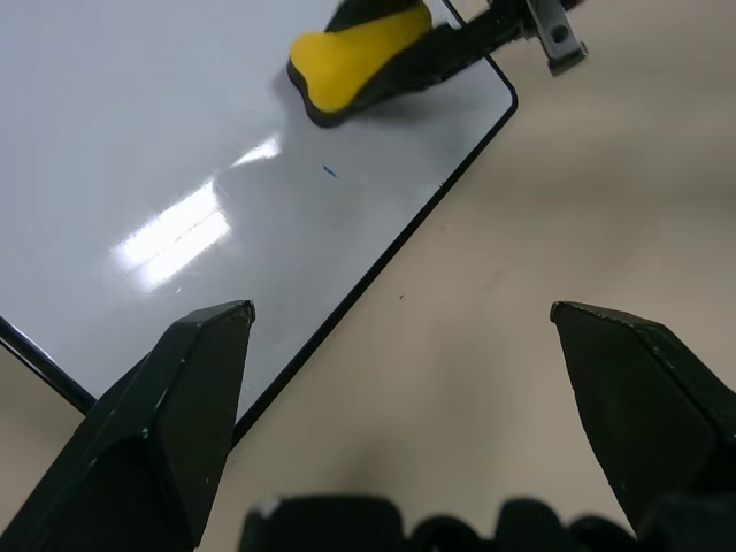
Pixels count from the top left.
Input: Pixel (460, 192) closer than pixel (437, 307)?
A) No
B) Yes
Output: A
Input: Looking at this photo, what's the depth of pixel (340, 266)?
A) 19.3 centimeters
B) 9.9 centimeters
C) 5.0 centimeters
D) 2.6 centimeters
Output: A
Input: distance camera pixel (150, 193)
A) 16.2 centimeters
B) 11.1 centimeters
Output: A
Input: How much distance separates the camera from pixel (659, 353)?
A) 3.9 centimeters
B) 7.0 centimeters
Output: B
Input: Work out how far pixel (659, 353) is from pixel (419, 465).
A) 10.0 centimeters
B) 6.9 centimeters
Output: A
Input: the depth at pixel (419, 465)?
A) 24.8 centimeters
B) 9.3 centimeters
C) 15.2 centimeters
D) 5.7 centimeters
Output: C
Input: Looking at this photo, what's the depth of pixel (238, 353)?
A) 13.5 centimeters
B) 9.5 centimeters
C) 6.7 centimeters
Output: B
